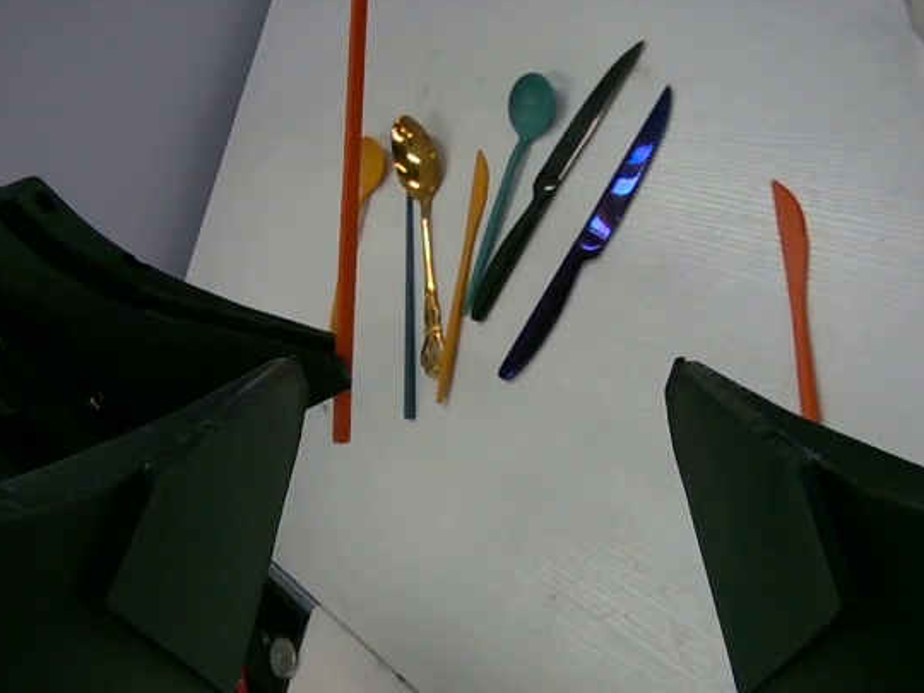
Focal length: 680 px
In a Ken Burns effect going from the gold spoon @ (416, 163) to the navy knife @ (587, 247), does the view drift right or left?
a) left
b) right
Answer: b
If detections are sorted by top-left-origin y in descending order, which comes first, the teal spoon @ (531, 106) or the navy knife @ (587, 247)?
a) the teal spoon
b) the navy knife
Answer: b
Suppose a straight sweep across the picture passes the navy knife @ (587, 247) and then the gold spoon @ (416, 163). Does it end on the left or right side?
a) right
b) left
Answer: b
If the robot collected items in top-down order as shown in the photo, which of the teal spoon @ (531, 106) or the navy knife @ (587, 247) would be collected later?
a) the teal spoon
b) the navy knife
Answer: b
